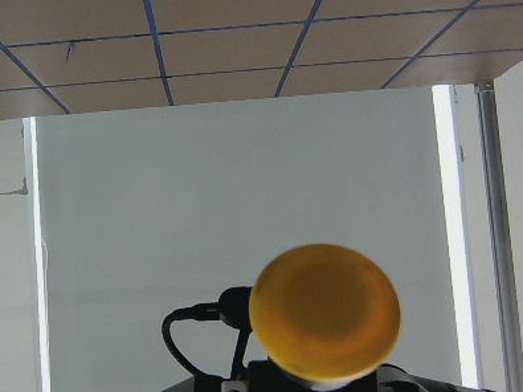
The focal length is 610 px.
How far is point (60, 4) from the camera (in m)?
0.81
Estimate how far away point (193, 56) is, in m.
1.07
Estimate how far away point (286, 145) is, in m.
2.59
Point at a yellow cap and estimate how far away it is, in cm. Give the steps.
Location: (325, 313)
Edge pixels: (250, 313), (399, 313)
Apparent size = 399 - 250 = 149 px
True size ≈ 4.0 cm
Depth = focal length * true size / apparent size = 610 * 4.0 / 149 = 16.4 cm
